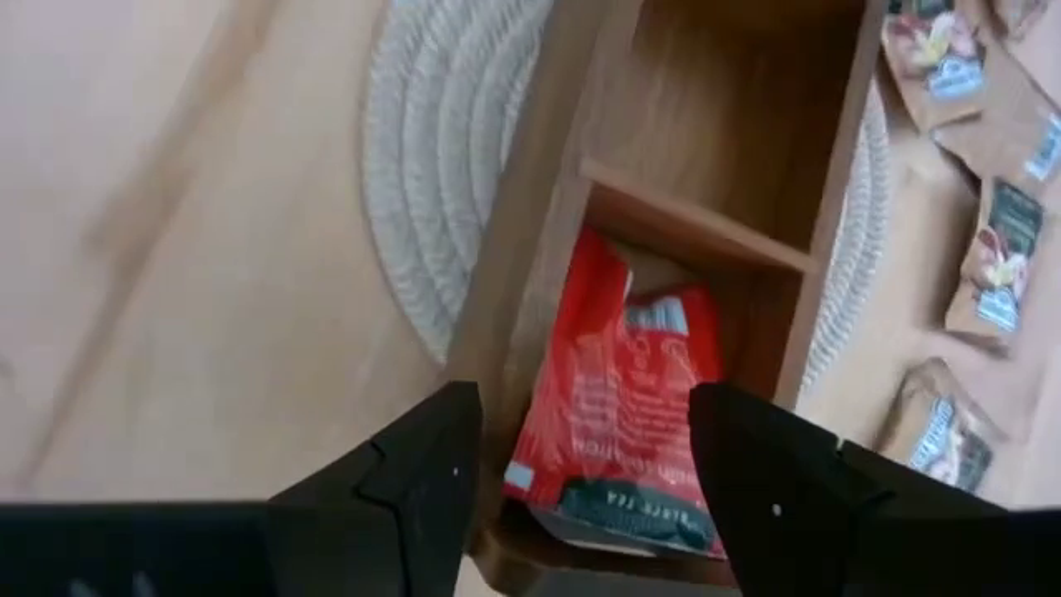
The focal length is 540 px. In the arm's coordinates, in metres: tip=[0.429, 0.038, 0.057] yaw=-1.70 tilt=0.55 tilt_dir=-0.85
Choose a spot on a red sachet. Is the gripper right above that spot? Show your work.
Red sachet: at (622, 398)
Going straight down, the gripper lands at: (563, 386)
Error right in the image ≈ 0.016 m
Error up in the image ≈ -0.004 m
Image right, in the arm's axes = (cos(yaw), sin(yaw)) = (cos(-1.70), sin(-1.70)) = (-0.129, -0.992)
Image up, in the arm's axes = (-sin(yaw), cos(yaw)) = (0.992, -0.129)
Move = error right × image right + error up × image up = 0.016 × (-0.129, -0.992) + (-0.004) × (0.992, -0.129) = (-0.006, -0.015) m
Target = tip + move = (0.429, 0.038) + (-0.006, -0.015) = (0.423, 0.023) m
Distance to move = √((-0.006)² + (-0.015)²) = 0.016 m
Lined up (within 0.02 m)? 0.016 < 0.02, so yes
